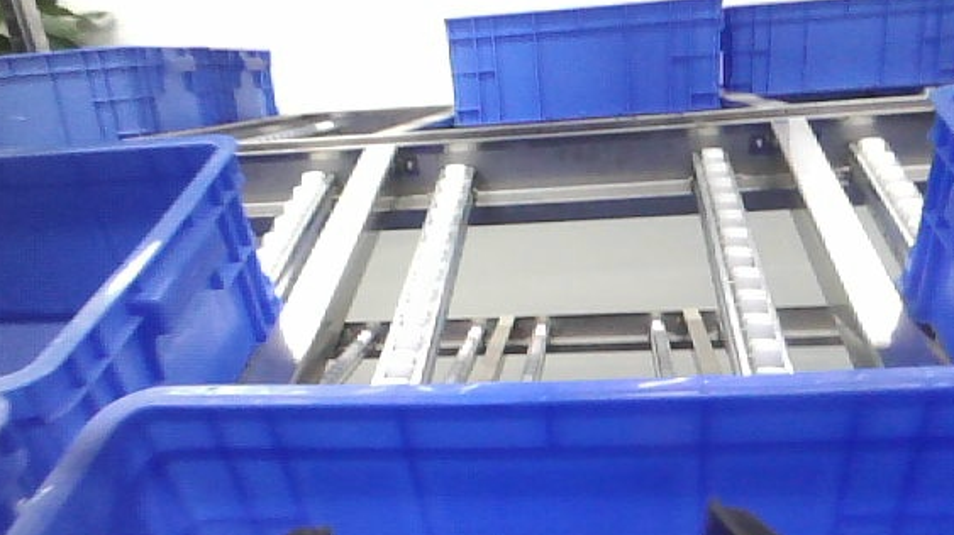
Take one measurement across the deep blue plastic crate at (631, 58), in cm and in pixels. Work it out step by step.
True size ≈ 42.0 cm
Edges: (454, 74), (717, 52)
Apparent size = √((717 - 454)² + (74 - 52)²) = 264 px
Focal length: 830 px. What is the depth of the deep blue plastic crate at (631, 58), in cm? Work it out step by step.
Depth = focal length × true size / apparent size = 830 × 42.0 / 264 = 132.0 cm
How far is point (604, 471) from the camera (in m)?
0.40
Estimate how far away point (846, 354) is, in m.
0.71
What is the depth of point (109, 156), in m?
0.69
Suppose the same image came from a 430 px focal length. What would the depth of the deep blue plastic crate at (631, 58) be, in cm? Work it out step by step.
Depth = focal length × true size / apparent size = 430 × 42.0 / 264 = 68.4 cm
